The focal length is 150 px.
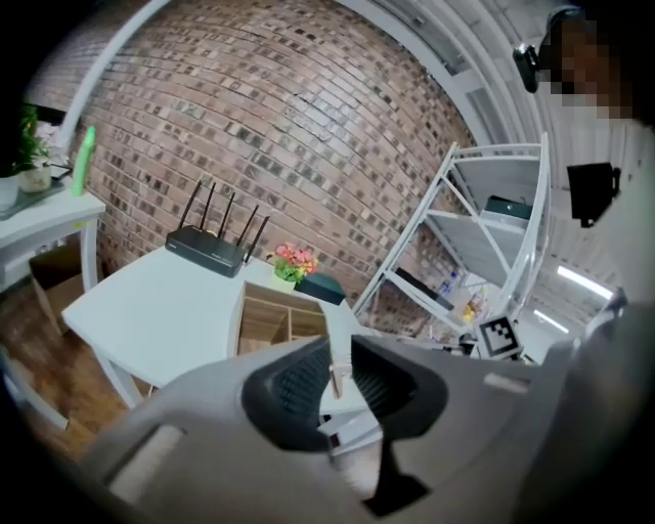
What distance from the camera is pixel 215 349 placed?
0.23 meters

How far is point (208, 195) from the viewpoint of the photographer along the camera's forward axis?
1.704ft

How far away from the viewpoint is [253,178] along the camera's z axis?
0.56 metres

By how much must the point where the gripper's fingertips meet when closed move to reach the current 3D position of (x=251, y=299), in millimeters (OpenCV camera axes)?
(-151, 17, 145)

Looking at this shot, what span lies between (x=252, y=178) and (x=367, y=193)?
1.742ft

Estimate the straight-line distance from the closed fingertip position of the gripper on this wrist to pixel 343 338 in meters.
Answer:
0.44

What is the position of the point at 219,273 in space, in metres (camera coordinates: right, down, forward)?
(-0.342, 0.042, 0.414)

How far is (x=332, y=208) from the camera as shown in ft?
2.28

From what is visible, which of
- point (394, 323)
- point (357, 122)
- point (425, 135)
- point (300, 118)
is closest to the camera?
point (300, 118)

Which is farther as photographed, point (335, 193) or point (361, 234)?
point (361, 234)

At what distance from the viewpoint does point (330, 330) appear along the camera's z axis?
499 mm

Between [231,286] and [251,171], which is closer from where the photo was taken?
[231,286]

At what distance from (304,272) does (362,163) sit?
0.58 meters

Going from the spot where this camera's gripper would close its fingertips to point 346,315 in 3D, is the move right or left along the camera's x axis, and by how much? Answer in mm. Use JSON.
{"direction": "right", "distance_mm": 62}

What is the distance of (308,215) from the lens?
675 millimetres

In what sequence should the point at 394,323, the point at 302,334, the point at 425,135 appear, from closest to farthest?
the point at 302,334, the point at 425,135, the point at 394,323

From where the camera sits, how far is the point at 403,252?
902mm

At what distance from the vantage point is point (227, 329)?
0.28 m

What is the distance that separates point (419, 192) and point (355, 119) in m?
0.53

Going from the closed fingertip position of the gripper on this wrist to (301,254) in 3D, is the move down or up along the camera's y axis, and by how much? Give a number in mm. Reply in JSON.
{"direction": "up", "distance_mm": 71}

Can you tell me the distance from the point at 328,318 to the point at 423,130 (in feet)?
3.69

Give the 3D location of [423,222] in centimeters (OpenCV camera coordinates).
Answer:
(57.8, -23.7, 87.1)

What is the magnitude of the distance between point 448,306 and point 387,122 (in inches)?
37.68

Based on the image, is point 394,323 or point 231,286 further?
point 394,323

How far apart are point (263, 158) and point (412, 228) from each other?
2.656ft

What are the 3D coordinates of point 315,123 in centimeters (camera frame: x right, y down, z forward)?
(-6.5, -59.3, 53.6)

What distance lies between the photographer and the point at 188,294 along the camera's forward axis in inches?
11.10
